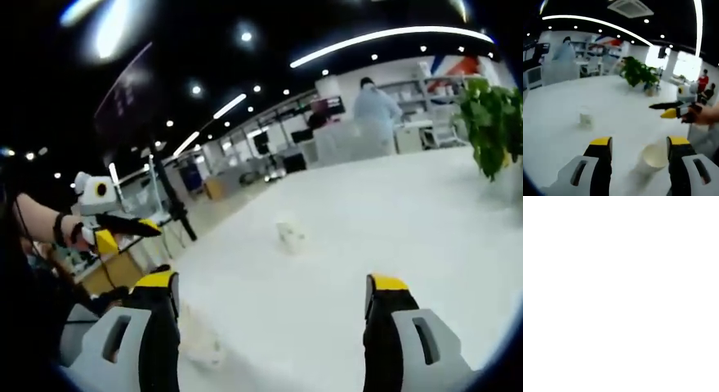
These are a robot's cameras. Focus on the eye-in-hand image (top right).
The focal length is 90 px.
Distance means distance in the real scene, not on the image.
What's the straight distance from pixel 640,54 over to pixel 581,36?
Approx. 404.5 centimetres
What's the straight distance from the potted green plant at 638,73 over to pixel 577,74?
Approx. 78.8 centimetres
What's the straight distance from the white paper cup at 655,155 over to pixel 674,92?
Approx. 117.2 centimetres
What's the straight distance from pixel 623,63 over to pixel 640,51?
Approx. 471.0 centimetres
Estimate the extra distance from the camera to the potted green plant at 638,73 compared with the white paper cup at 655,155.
Approx. 53.4 centimetres
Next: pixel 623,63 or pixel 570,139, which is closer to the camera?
Pixel 570,139
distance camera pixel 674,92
Approx. 108.5 centimetres
